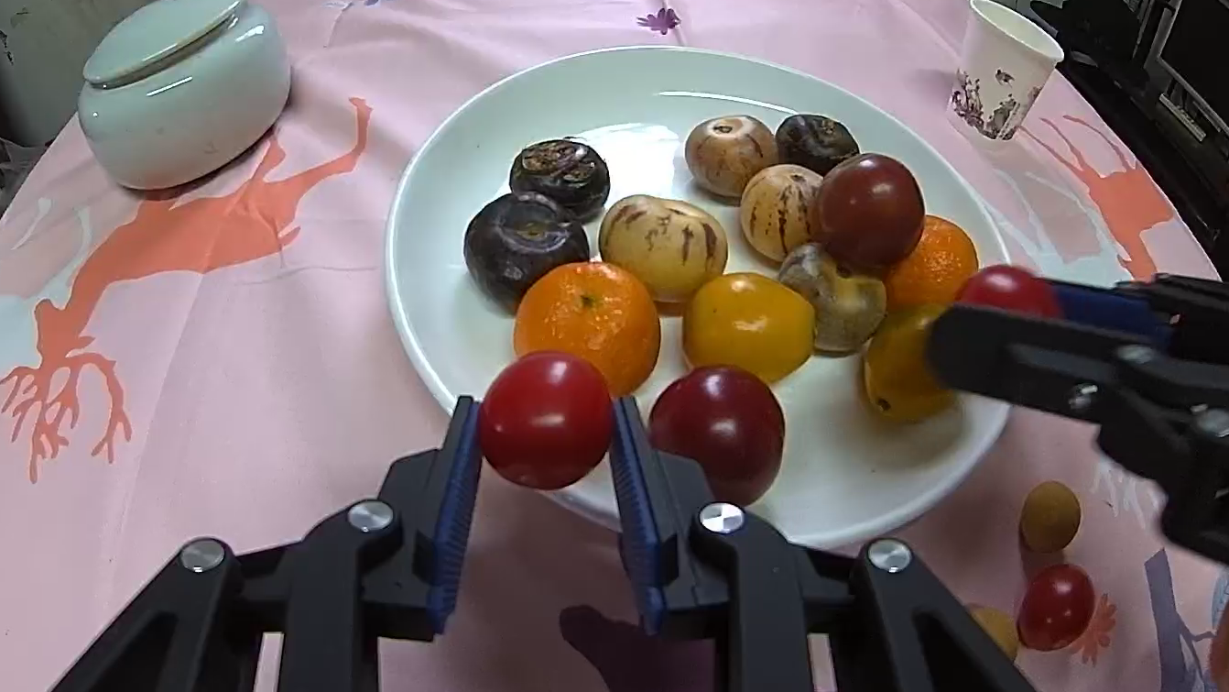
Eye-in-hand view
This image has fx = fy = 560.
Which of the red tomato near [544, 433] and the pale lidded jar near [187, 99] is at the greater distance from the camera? pale lidded jar
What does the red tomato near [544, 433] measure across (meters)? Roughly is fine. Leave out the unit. 0.03
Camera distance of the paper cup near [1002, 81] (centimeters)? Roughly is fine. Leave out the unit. 24
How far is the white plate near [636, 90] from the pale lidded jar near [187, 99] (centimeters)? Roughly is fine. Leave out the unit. 23
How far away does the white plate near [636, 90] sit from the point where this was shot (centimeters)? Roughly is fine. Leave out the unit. 28
